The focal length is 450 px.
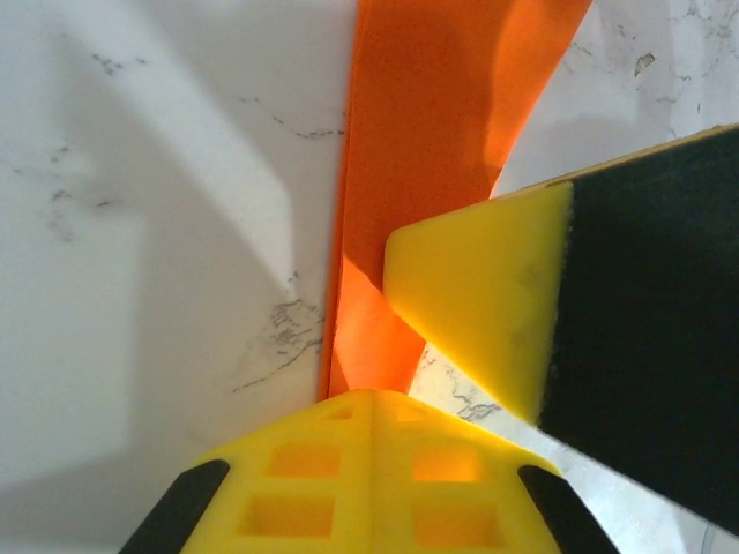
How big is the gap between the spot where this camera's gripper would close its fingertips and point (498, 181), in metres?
0.063

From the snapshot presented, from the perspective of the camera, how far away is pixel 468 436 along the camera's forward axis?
0.231 ft

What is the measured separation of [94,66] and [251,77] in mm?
22

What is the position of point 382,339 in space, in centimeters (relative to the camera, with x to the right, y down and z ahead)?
(0.3, 1.3, 9.4)

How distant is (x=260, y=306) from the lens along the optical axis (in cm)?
7.9

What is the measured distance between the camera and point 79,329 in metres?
0.063

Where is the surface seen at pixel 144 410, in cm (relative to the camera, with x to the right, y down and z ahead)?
(-3.5, 2.1, 7.0)

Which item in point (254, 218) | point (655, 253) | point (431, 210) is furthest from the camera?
point (431, 210)

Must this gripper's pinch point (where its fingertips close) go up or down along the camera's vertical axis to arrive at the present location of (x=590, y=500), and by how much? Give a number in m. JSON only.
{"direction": "down", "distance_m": 0.050}

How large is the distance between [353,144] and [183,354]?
1.89 inches

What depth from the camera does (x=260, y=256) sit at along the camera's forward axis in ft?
0.255

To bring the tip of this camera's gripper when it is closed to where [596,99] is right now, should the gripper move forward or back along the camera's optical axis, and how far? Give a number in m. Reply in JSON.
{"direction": "forward", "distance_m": 0.038}

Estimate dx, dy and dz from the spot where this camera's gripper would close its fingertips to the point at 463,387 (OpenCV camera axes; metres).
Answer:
(0.023, -0.002, 0.017)

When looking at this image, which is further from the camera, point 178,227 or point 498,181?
point 498,181

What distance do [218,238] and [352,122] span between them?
0.033m

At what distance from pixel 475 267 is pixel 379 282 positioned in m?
0.026

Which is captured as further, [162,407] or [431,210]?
[431,210]

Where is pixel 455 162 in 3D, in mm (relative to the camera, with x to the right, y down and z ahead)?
(19, -25, 99)

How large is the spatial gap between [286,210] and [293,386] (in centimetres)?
3.2

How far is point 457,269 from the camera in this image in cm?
7.2

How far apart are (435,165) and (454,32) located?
0.028 metres

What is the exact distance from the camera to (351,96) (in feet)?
0.277

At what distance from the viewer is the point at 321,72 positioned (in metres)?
0.081

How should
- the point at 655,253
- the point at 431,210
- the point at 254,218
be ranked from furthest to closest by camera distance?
the point at 431,210 → the point at 254,218 → the point at 655,253

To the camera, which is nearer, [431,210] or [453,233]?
[453,233]

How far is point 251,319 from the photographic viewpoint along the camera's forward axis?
7.8cm

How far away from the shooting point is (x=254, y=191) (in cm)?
7.6
